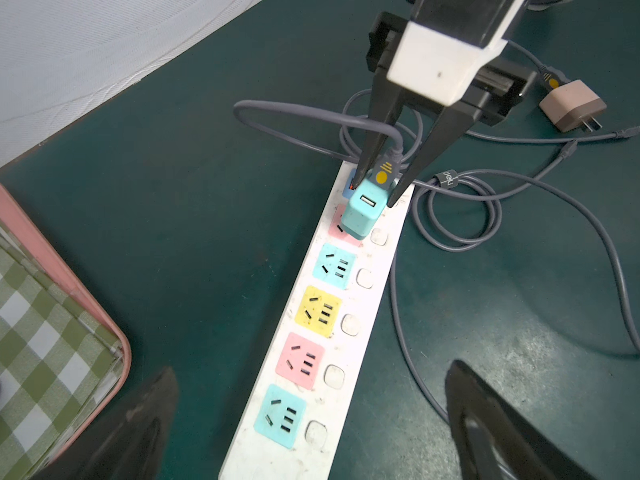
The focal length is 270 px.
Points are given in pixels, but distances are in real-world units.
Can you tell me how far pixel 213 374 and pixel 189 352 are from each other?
3.2 cm

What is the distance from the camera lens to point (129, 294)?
27.1 cm

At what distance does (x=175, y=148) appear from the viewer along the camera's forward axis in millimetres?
324

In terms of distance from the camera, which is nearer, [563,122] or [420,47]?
[420,47]

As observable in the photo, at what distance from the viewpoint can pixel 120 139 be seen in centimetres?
32.6

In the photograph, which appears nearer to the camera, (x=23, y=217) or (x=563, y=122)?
(x=23, y=217)

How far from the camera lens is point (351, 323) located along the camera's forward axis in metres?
0.239

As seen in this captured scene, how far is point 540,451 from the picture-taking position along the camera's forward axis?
67mm

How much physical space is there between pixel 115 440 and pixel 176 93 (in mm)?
397

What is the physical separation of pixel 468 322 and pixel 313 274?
0.158 metres

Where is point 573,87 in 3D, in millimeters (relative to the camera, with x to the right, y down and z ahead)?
(293, -166, 332)

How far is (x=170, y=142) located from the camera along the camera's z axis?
1.072 feet

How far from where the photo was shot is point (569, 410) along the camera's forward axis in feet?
0.847

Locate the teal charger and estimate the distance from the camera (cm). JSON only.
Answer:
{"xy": [365, 210], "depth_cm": 20.9}

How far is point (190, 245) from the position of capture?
0.288m

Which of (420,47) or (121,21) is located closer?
(420,47)

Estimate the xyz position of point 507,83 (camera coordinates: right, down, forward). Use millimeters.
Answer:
(108, -85, 163)

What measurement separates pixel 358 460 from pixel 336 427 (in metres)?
0.048

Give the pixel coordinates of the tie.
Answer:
(447,177)
